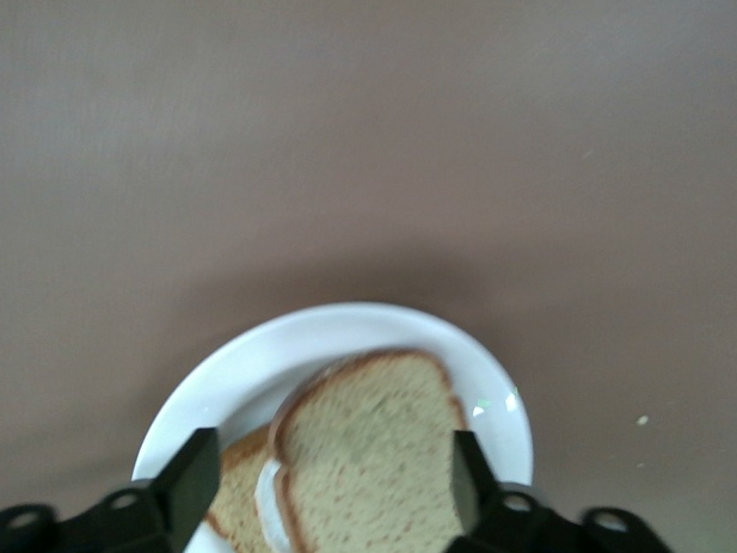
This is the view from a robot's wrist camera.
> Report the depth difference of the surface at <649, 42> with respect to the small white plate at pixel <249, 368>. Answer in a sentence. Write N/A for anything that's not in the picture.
Depth difference is 4.6 cm.
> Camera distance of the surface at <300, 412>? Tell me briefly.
About 22.5 cm from the camera.
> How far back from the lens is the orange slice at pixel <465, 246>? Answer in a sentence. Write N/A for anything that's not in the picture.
N/A
